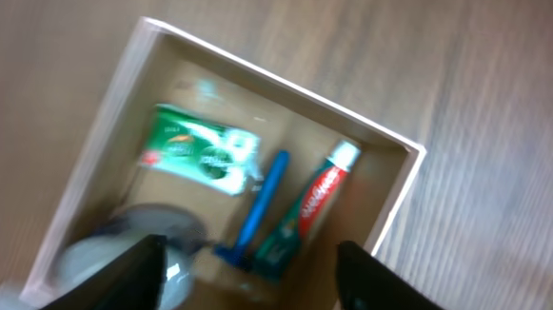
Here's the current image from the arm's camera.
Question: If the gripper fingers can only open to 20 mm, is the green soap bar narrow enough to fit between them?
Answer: Nope.

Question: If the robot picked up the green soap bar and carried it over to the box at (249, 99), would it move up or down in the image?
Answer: Up.

